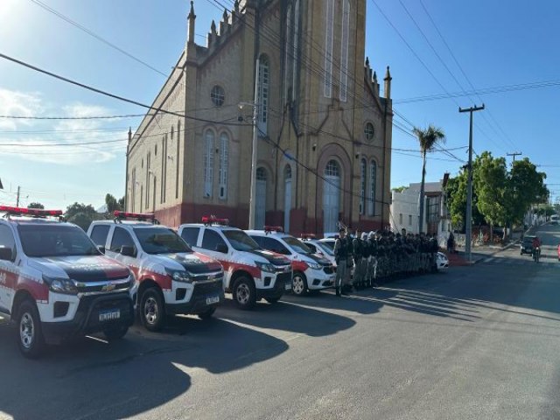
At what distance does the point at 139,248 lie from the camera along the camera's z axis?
9.22 m

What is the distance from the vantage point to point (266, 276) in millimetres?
10914

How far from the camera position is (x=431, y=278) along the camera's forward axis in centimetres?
1991

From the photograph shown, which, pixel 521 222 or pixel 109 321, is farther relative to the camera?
pixel 521 222

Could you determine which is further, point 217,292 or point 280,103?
point 280,103

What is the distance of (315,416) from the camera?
188 inches

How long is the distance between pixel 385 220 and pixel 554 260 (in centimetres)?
1377

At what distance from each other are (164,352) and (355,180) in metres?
25.5

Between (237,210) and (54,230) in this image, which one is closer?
(54,230)

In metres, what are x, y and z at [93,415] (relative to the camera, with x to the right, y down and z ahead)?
(-1.87, 2.05, 4.77)

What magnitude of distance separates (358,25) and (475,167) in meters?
26.8

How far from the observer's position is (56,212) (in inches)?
338

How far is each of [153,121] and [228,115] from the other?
42.2 ft

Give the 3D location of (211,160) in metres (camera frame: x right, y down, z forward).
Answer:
(-4.29, -3.08, 29.72)

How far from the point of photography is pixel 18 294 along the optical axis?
6.92 metres

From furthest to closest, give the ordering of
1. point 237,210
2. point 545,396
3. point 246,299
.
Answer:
point 237,210
point 246,299
point 545,396

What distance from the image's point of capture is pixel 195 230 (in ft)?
39.5

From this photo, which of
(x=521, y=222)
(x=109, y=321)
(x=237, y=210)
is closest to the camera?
(x=109, y=321)

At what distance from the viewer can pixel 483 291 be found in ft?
51.0

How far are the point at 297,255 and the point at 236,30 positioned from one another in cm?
2149

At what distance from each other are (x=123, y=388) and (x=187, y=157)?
23705 mm

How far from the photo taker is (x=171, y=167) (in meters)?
31.2

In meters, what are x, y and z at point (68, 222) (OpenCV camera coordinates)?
(-3.73, 0.22, 8.41)
